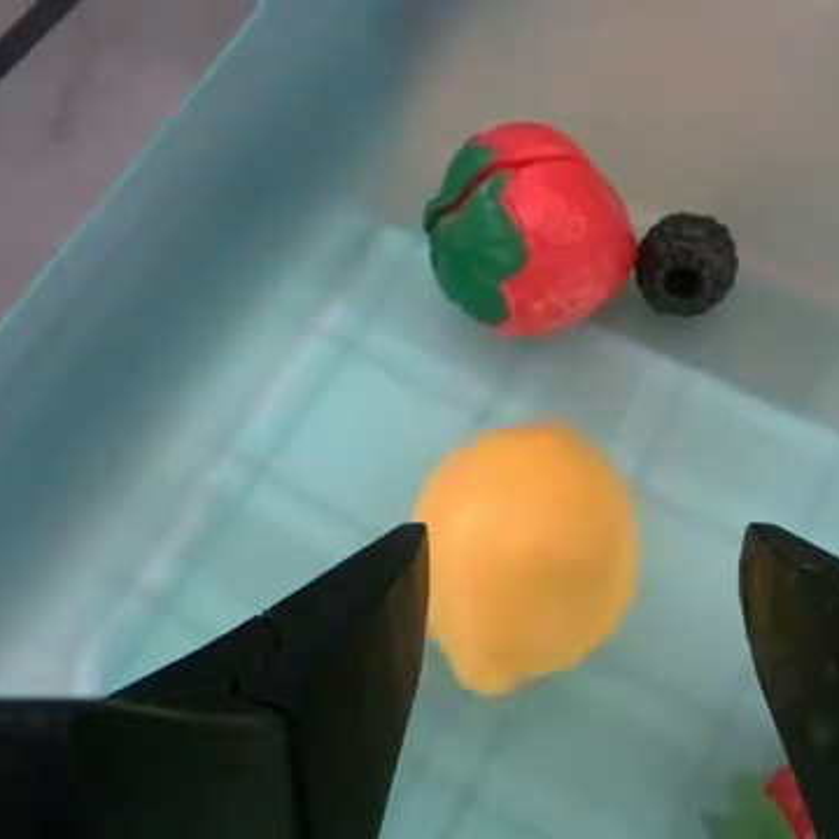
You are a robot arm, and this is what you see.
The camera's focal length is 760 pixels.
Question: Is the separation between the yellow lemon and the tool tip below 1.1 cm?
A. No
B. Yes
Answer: A

